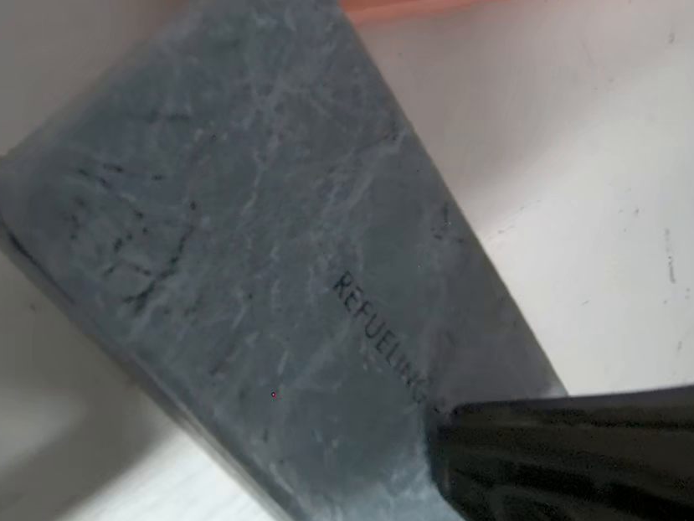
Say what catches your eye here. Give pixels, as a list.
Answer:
- grey glasses case [262,327]

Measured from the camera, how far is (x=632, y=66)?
22.5cm

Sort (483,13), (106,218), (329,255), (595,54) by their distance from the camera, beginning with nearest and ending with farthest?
(106,218)
(329,255)
(483,13)
(595,54)

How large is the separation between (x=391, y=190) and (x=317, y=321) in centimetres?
2.7

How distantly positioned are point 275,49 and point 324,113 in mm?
13

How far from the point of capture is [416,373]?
0.365 ft

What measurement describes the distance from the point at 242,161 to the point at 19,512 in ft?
0.24

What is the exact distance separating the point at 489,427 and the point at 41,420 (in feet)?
0.27

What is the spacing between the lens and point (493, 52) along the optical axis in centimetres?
17.6

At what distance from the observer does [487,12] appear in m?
0.17

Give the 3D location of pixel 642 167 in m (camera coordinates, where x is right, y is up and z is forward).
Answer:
(0.111, 0.033, 0.230)

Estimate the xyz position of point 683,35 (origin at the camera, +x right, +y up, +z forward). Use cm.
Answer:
(13.5, 8.6, 24.8)

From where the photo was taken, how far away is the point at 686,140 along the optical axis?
25.1 cm

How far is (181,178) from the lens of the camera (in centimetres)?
8.2

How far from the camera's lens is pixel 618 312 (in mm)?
222

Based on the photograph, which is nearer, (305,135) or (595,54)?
(305,135)

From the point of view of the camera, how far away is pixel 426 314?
0.11 m

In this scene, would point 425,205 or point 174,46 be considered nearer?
point 174,46
